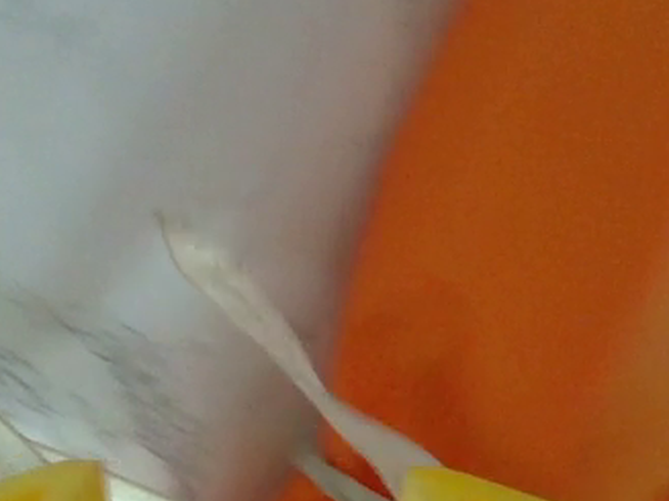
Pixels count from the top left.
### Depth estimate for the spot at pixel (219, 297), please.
Around 8.6 inches.

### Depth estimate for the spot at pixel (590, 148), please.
Around 7.4 inches.

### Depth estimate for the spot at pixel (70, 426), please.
Around 8.3 inches.

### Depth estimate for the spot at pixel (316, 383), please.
Around 9.9 inches.

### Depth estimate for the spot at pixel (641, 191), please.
Around 7.4 inches.

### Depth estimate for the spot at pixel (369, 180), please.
Around 9.0 inches.

